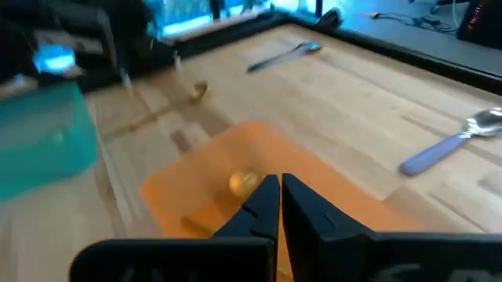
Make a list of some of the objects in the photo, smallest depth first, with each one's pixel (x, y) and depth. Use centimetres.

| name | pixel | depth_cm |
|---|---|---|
| orange cutting board | [190, 197] | 27.8 |
| teal plastic bin | [48, 134] | 28.8 |
| spoon with purple handle | [486, 123] | 31.5 |
| spoon with dark handle | [310, 47] | 52.1 |

